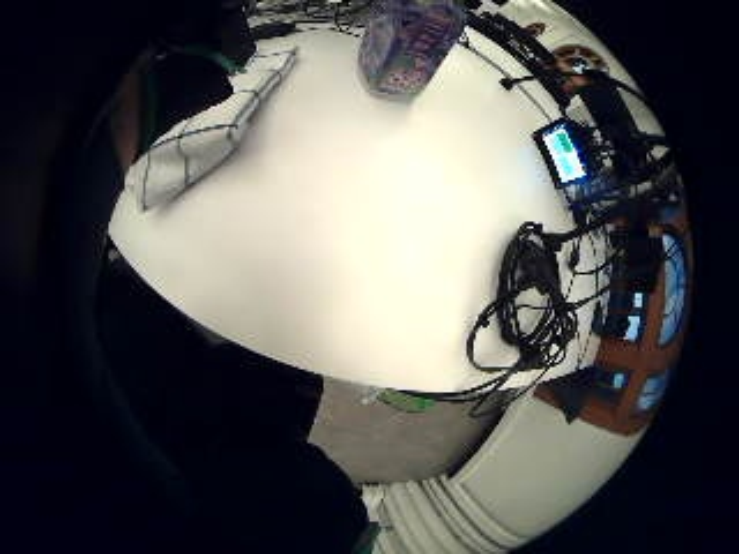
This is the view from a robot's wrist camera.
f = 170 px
In the actual world, the surface at (416, 298) is how far from the surface at (303, 308)? A straight line from the surface at (416, 298) to the surface at (303, 308) would be 9.9 cm long.
Work out how far the surface at (278, 123) is from the surface at (345, 118). A straight line from the surface at (278, 123) to the surface at (345, 118) would be 7.1 cm long.
Let me know the depth of the surface at (255, 171). The depth of the surface at (255, 171) is 12.8 cm.
Tell me how far it is between the surface at (255, 171) and the surface at (324, 273). The vector from the surface at (255, 171) to the surface at (324, 273) has a length of 11.7 cm.
